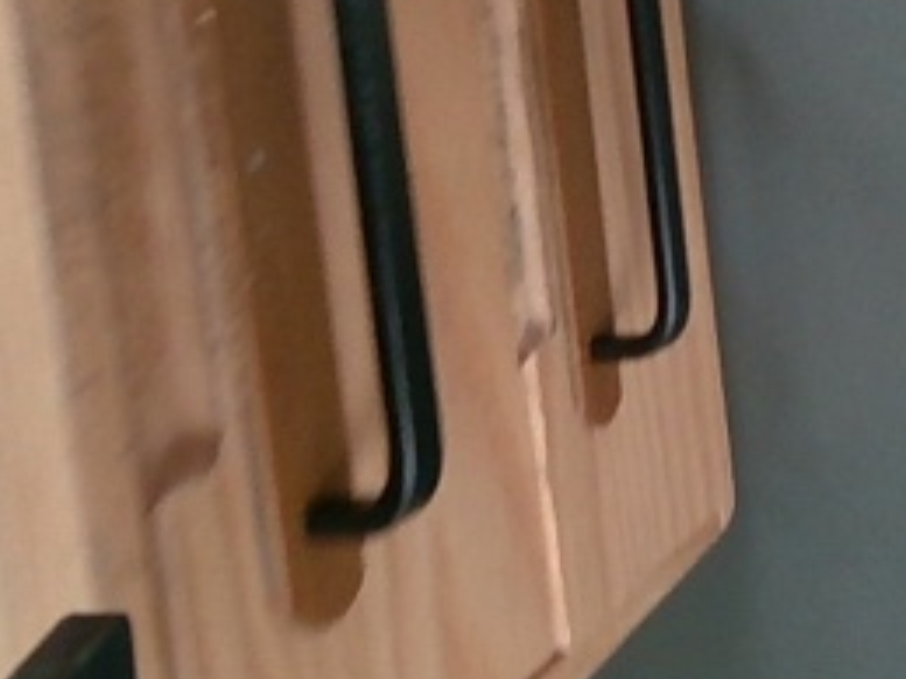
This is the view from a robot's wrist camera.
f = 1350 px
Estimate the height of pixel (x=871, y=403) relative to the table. roughly 0 mm
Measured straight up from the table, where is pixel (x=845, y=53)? roughly 0 mm
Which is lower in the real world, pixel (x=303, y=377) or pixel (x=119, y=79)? pixel (x=303, y=377)
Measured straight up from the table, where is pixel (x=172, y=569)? roughly 315 mm
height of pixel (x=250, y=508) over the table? roughly 291 mm
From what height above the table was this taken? roughly 507 mm
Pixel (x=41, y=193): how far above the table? roughly 332 mm
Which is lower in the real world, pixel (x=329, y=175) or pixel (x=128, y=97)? pixel (x=329, y=175)
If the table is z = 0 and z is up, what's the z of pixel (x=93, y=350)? roughly 326 mm
